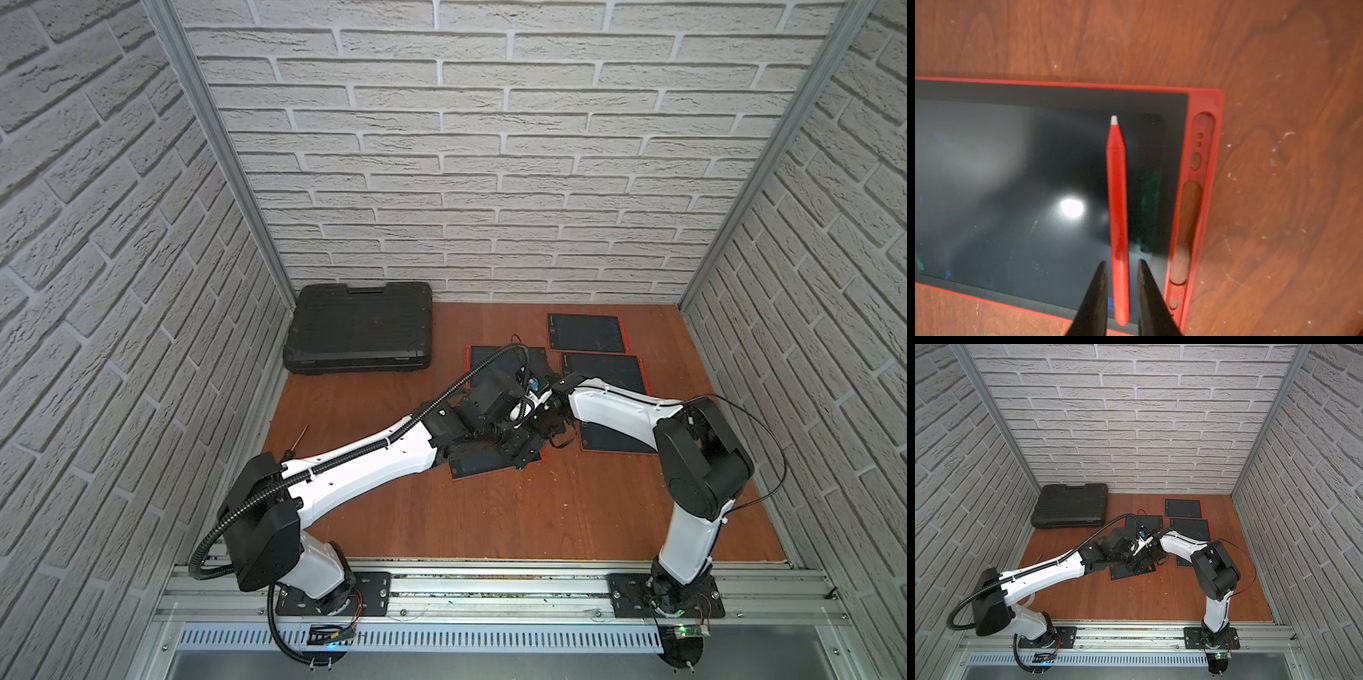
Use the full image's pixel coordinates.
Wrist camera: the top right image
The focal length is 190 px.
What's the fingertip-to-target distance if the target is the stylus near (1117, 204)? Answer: Roughly 3cm.
